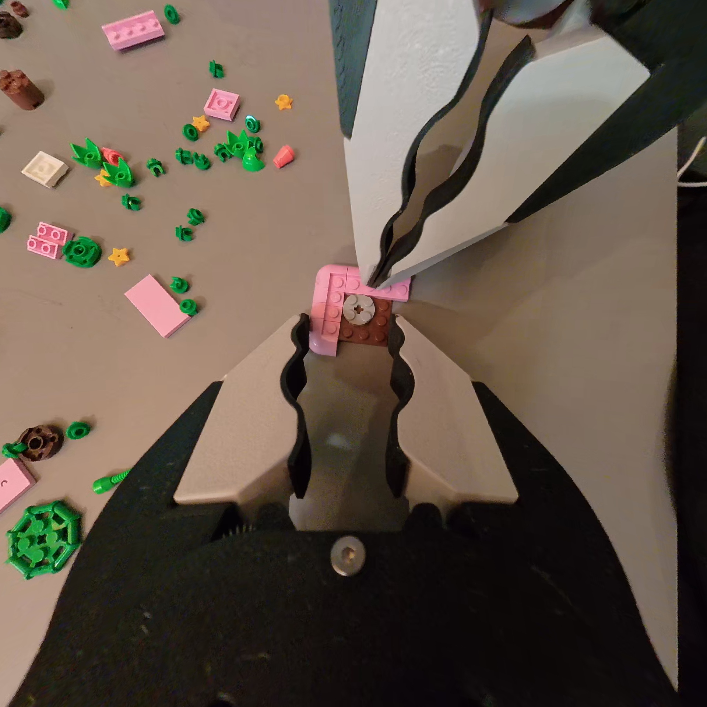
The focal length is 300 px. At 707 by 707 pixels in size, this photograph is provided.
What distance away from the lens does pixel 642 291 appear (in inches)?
6.29

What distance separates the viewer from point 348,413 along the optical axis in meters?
0.144

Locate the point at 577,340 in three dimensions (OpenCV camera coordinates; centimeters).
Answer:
(11.6, -0.7, 15.4)

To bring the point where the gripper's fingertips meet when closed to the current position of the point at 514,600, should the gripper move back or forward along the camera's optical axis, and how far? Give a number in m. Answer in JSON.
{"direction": "back", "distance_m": 0.107}

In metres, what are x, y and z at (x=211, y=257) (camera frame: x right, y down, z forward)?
(-0.076, -0.051, 0.159)

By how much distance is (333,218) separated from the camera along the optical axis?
0.165 metres

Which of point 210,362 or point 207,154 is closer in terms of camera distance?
point 210,362

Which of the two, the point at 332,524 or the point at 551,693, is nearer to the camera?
the point at 551,693

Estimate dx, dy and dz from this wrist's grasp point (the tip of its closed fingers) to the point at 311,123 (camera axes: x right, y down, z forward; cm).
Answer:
(-2.5, -12.3, 2.5)

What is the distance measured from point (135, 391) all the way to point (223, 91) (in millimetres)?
178

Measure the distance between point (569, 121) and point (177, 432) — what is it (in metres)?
0.126

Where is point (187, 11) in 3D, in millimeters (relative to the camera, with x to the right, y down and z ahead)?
(-108, -223, 193)

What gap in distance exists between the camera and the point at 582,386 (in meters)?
0.149

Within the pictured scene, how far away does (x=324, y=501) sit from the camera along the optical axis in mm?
135

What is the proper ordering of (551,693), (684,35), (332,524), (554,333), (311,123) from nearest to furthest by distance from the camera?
(551,693) → (684,35) → (332,524) → (554,333) → (311,123)

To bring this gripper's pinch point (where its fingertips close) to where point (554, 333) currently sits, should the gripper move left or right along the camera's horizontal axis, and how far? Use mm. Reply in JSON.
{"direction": "right", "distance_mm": 104}

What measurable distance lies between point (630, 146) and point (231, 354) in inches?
6.26

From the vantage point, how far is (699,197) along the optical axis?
0.176 metres

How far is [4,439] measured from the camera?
13.7 cm

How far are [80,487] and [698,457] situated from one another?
0.918ft

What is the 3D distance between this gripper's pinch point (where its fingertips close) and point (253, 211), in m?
0.086

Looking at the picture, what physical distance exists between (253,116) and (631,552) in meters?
0.299

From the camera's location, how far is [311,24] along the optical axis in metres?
0.193

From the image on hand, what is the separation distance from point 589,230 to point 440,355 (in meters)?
0.137

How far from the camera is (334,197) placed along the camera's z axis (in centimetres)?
16.8

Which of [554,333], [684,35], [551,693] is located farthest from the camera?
[554,333]

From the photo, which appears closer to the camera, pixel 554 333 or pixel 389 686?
pixel 389 686
